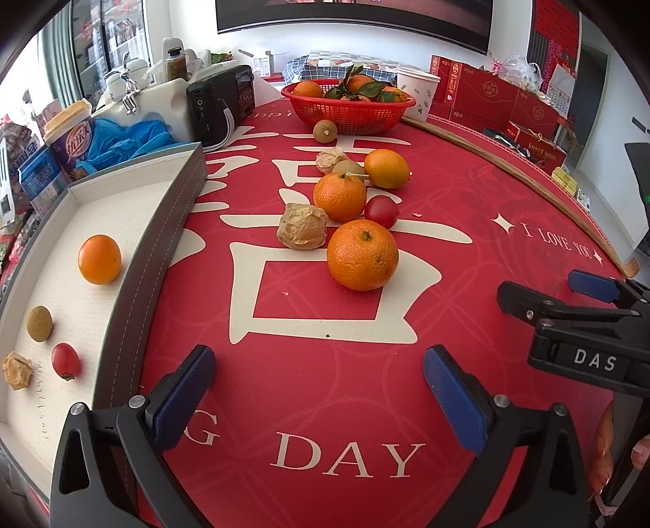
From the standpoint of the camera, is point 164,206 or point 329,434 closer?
point 329,434

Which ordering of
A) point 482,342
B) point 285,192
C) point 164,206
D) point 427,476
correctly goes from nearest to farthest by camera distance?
1. point 427,476
2. point 482,342
3. point 164,206
4. point 285,192

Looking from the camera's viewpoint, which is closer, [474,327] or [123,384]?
[123,384]

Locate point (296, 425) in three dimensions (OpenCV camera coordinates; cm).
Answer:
(-1.0, 6.4, 9.5)

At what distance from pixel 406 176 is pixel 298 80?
139.1cm

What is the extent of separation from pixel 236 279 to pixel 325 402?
0.275 ft

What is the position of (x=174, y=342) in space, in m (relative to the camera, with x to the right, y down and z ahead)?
(-0.078, 0.035, 0.116)

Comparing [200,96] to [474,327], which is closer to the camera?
[474,327]

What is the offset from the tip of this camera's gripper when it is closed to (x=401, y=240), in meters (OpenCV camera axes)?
(0.055, -0.059, 0.027)

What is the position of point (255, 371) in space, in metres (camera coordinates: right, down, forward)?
(-0.030, 0.044, 0.109)

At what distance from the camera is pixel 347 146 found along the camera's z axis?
0.785ft

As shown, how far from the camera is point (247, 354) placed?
113 mm

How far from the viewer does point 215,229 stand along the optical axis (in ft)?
0.539

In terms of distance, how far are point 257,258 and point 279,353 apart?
0.061 meters

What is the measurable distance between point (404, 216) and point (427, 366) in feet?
0.366

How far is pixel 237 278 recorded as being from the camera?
0.140 m

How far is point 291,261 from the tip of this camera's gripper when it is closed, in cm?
5.0

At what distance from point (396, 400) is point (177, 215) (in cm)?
17.9

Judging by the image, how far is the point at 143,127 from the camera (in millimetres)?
203

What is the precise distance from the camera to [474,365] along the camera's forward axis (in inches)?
4.22

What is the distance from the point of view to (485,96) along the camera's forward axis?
0.829 m

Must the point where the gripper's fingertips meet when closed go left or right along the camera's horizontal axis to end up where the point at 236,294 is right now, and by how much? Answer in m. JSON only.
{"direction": "left", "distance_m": 0.045}

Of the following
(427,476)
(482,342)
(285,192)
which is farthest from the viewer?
(285,192)

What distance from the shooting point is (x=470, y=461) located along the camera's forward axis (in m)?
0.078

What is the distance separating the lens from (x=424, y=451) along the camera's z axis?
85 mm

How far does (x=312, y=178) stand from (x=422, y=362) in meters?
0.165

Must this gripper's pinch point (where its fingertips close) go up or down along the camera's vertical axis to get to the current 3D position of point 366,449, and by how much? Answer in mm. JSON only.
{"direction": "down", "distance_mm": 39}
